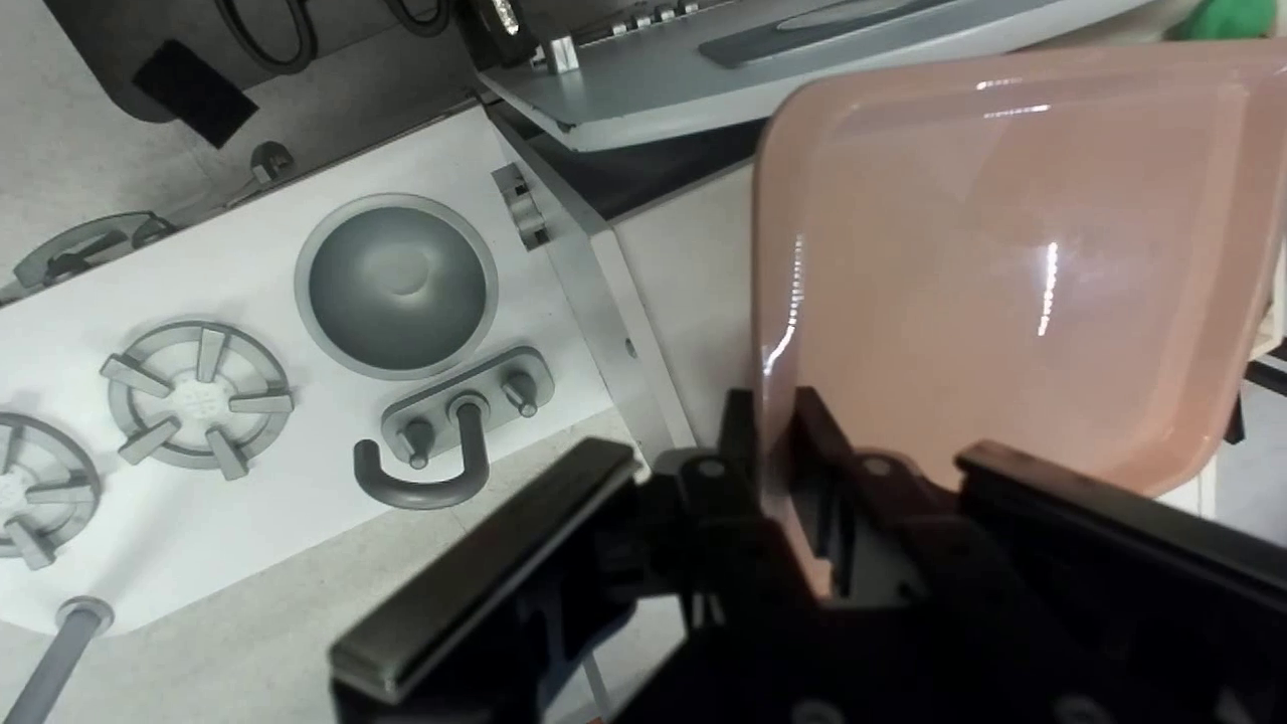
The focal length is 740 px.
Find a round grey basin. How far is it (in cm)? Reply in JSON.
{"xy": [395, 269], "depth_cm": 63.1}
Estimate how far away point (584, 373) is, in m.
0.679
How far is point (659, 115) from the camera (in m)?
0.215
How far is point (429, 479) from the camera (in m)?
0.664
